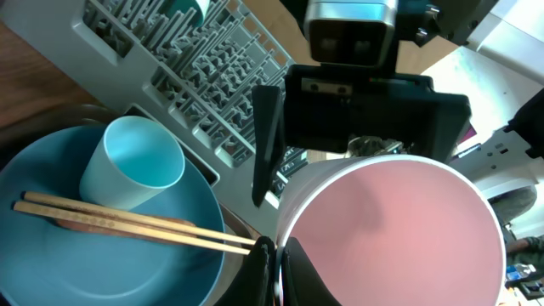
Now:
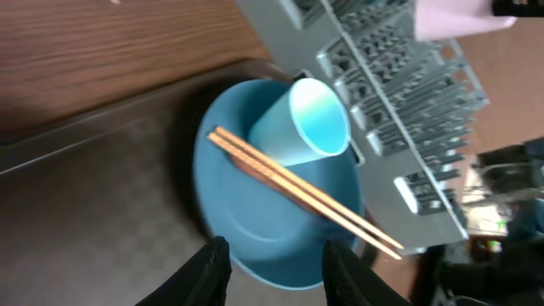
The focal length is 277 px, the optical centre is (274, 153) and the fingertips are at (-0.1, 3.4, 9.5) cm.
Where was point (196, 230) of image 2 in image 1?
out of view
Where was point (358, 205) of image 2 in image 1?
[221, 222]
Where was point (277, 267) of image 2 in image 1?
out of view
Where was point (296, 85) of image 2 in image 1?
[108, 129]
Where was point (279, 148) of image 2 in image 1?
[113, 194]
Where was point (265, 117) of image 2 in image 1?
[89, 167]
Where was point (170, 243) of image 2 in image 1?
out of view
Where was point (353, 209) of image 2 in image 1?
[215, 228]
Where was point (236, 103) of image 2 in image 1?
[47, 159]
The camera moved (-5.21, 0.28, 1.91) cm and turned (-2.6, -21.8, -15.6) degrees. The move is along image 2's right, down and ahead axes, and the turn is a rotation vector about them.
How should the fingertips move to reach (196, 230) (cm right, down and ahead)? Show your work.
Match in image 1: out of view, so can't triangulate
Estimated depth ≈ 24.0 cm
Right of the camera = (x − centre x) × depth ÷ focal length = (196 − 274) × 24.0 ÷ 277 = -6.8 cm
Down from the camera = (y − centre y) × depth ÷ focal length = (230 − 153) × 24.0 ÷ 277 = 6.7 cm
From the fingertips = (right, down, depth) − fingertips = (-6.8, 6.7, 24.0) − (-0.1, 3.4, 9.5) = (-6.7, 3.3, 14.5) cm
Between the fingers? no
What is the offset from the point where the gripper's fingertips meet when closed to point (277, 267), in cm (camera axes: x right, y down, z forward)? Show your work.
Match in image 1: out of view, so can't triangulate
Estimated depth ≈ 25.6 cm
Right of the camera = (x − centre x) × depth ÷ focal length = (277 − 274) × 25.6 ÷ 277 = 0.3 cm
Down from the camera = (y − centre y) × depth ÷ focal length = (267 − 153) × 25.6 ÷ 277 = 10.5 cm
From the fingertips = (right, down, depth) − fingertips = (0.3, 10.5, 25.6) − (-0.1, 3.4, 9.5) = (0.4, 7.1, 16.1) cm
Between the fingers? no
